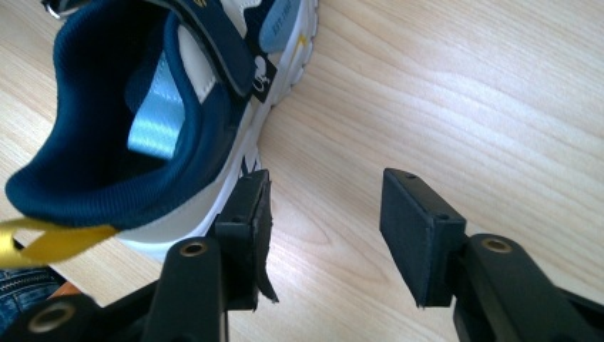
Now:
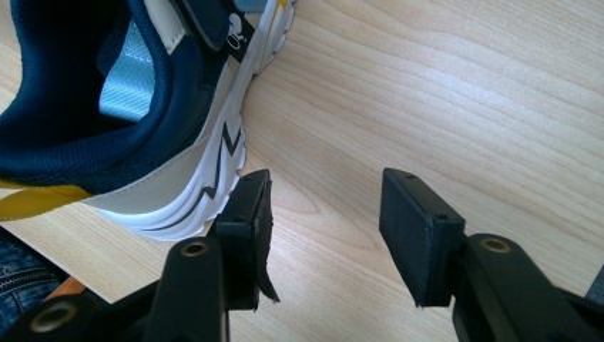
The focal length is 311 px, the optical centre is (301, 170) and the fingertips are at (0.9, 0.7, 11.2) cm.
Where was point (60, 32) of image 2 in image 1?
[94, 71]
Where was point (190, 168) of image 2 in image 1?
[210, 201]
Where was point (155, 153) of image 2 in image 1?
[181, 193]
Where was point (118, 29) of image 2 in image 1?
[147, 65]
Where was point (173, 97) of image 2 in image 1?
[200, 142]
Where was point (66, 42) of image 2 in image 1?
[98, 80]
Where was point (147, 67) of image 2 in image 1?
[174, 106]
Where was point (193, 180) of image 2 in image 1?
[212, 210]
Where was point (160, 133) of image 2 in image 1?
[186, 176]
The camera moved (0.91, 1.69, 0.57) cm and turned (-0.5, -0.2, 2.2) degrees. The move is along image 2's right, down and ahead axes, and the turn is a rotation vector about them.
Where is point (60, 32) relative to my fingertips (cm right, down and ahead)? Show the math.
Same point in image 1: (94, 71)
Lens distortion: small
With the camera's turn undone = (94, 71) rotated by (0.5, 0.2, -2.2) degrees = (91, 76)
Disparity in y = 76 − 32 = 44 px
Pixels from centre = 76 − 170 = -94 px
Depth = (focal length × move down − pixels from centre × move ahead) ÷ disparity = (311 × 1.69 − (-94) × 0.57) ÷ 44 = (525.59 − (-53.58)) ÷ 44 = 579.17 ÷ 44 = 13.2 cm
Right of the camera ≈ -10.3 cm
Down from the camera ≈ -6.0 cm
From the fingertips = (right, down, depth) − fingertips = (-10.3, -6.0, 13.2) − (0.9, 0.7, 11.2) = (-11.2, -6.7, 2.0) cm
Between the fingers? no
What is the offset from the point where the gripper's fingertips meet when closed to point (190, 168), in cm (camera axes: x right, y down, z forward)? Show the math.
Same point in image 1: (210, 201)
Lens distortion: small
With the camera's turn undone = (210, 201) rotated by (0.5, 0.2, -2.2) degrees = (212, 202)
Disparity in y = 202 − 168 = 34 px
Pixels from centre = 202 − 170 = 32 px
Depth = (focal length × move down − pixels from centre × move ahead) ÷ disparity = (311 × 1.69 − 32 × 0.57) ÷ 34 = (525.59 − 18.24) ÷ 34 = 507.35 ÷ 34 = 14.9 cm
Right of the camera = (x − centre x) × depth ÷ focal length = (190 − 301) × 14.9 ÷ 311 = -5.3 cm
Down from the camera = (y − centre y) × depth ÷ focal length = (168 − 170) × 14.9 ÷ 311 = -0.1 cm
From the fingertips = (right, down, depth) − fingertips = (-5.3, -0.1, 14.9) − (0.9, 0.7, 11.2) = (-6.2, -0.8, 3.7) cm
Between the fingers? no
